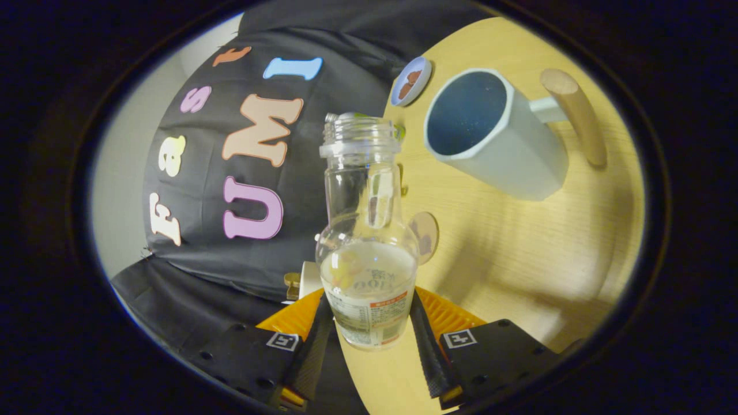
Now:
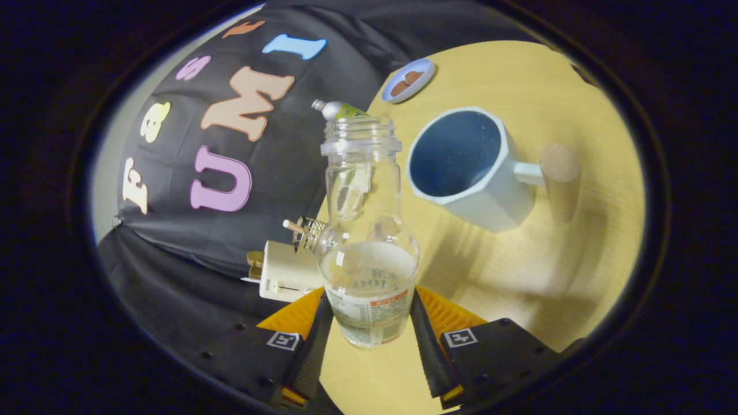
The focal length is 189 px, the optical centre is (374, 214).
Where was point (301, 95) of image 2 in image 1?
[315, 116]
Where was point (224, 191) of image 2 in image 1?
[257, 219]
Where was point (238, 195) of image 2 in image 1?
[272, 222]
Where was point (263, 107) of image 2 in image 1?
[280, 132]
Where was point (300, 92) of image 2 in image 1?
[313, 113]
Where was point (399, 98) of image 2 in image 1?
[407, 99]
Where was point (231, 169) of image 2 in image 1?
[261, 197]
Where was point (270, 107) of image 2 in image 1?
[287, 131]
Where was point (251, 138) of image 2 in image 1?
[275, 164]
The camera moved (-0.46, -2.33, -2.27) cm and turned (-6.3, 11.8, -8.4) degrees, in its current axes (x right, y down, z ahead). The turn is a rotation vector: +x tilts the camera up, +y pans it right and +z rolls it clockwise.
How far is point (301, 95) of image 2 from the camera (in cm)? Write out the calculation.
In image 1: (315, 116)
Lens distortion: too large to triangulate
Depth by eye ~ 55.7 cm
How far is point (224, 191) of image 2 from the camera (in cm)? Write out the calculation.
In image 1: (257, 219)
Lens distortion: too large to triangulate
Depth by eye ~ 58.5 cm
